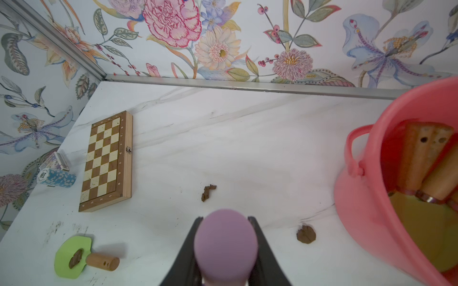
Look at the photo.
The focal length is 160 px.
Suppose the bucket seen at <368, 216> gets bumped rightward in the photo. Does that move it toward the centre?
no
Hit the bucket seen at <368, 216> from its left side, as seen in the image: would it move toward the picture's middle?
no
